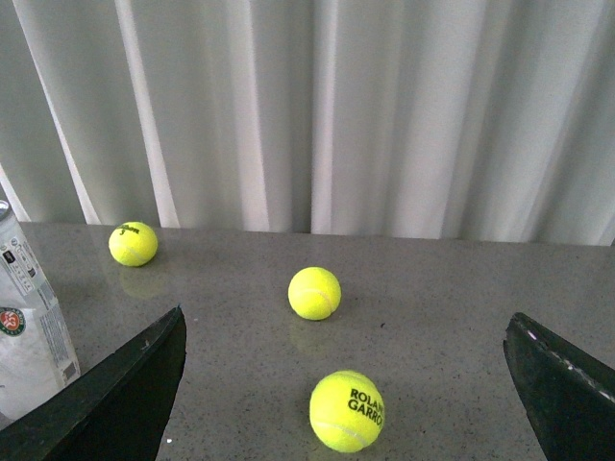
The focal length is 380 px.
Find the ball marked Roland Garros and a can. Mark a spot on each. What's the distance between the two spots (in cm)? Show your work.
Ball marked Roland Garros: pixel (347, 409), depth ≈ 31.8 cm
Can: pixel (29, 337), depth ≈ 32.0 cm
Gap across the image ≈ 27.5 cm
Depth gap = 32.0 - 31.8 = 0.2 cm
Straight-line distance = √(gap across the image² + depth gap²) = √(27.5² + 0.2²) = 27.5 cm
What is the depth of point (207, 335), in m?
0.477
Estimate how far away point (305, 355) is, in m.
0.448
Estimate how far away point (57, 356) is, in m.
0.348
